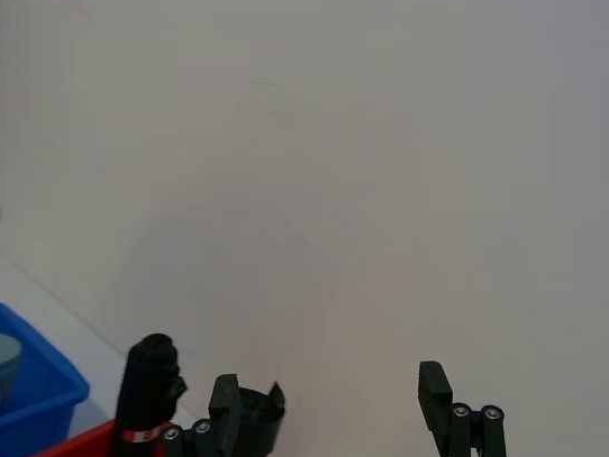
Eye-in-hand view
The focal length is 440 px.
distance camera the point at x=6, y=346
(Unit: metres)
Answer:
about 0.395 m
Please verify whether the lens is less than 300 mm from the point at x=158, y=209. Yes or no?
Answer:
no
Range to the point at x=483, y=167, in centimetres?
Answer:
about 32.4 cm
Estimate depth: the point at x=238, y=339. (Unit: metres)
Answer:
about 0.462 m
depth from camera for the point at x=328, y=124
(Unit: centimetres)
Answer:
about 39.3 cm
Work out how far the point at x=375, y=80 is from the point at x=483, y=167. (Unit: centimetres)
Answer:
about 11.6 cm
